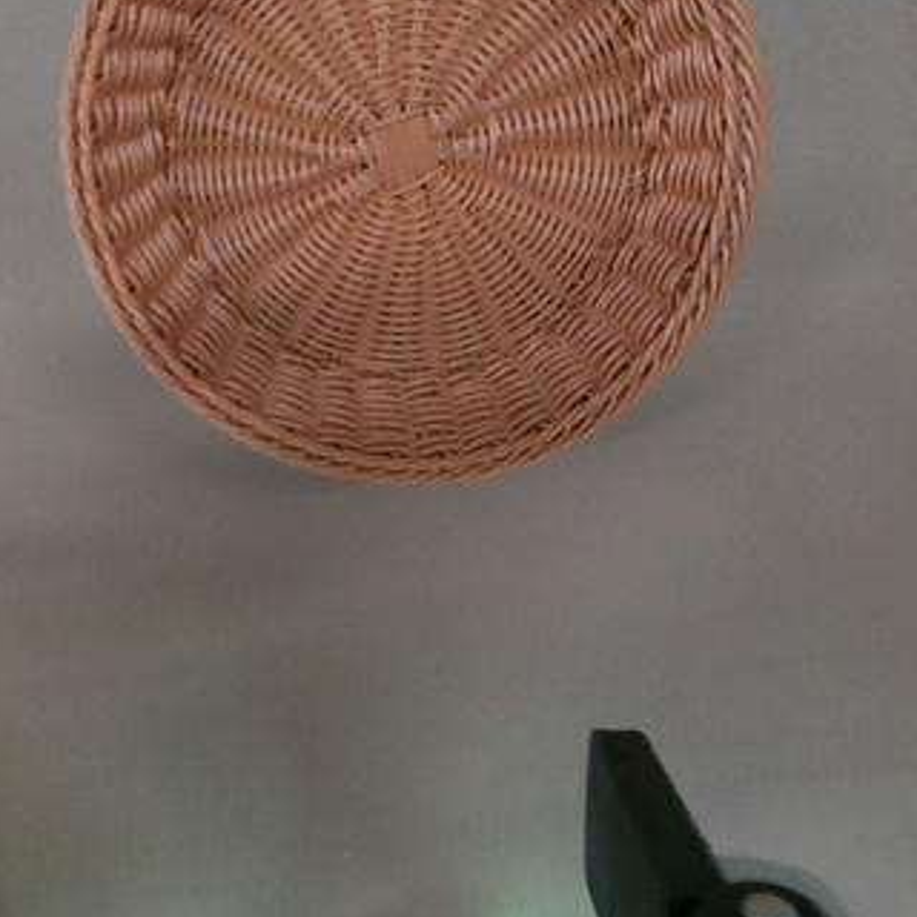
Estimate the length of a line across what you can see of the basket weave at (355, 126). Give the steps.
Actual size: about 28.8 cm
Opposite edges: (64, 126), (760, 126)
Apparent size = 760 - 64 = 696 px
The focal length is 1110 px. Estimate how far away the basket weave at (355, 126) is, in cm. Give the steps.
Distance = focal length * actual size / apparent size = 1110 * 28.8 / 696 = 45.9 cm
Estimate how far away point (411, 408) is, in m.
0.530
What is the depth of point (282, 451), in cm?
51.1
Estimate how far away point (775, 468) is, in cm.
56.1
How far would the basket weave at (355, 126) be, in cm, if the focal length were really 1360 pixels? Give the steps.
Distance = focal length * actual size / apparent size = 1360 * 28.8 / 696 = 56.3 cm
